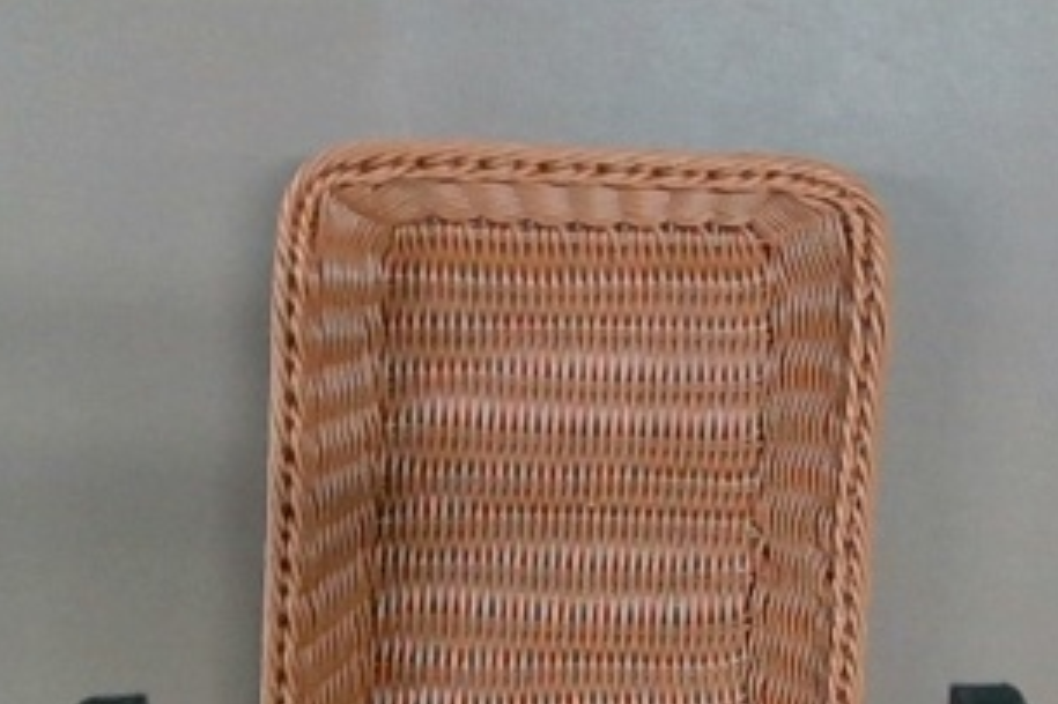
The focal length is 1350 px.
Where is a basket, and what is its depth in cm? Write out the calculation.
Pixel: (577, 376)
Edge pixels: (270, 550), (867, 569)
Apparent span = √((867 − 270)² + (569 − 550)²) = 597 px
Actual span ≈ 24.3 cm
Depth = focal length × actual span / apparent span = 1350 × 24.3 / 597 = 54.9 cm
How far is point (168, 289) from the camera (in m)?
0.589
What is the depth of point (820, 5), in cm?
59.5
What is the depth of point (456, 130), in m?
0.591
